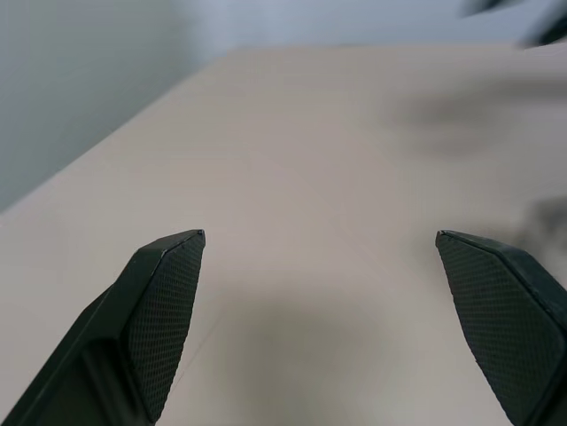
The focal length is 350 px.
the surface at <160, 372> depth (from camera)	71 millimeters
d(the surface at <260, 39>, the surface at <156, 253>)	905 millimeters
closest between the surface at <464, 246> and the surface at <260, 39>	The surface at <464, 246>
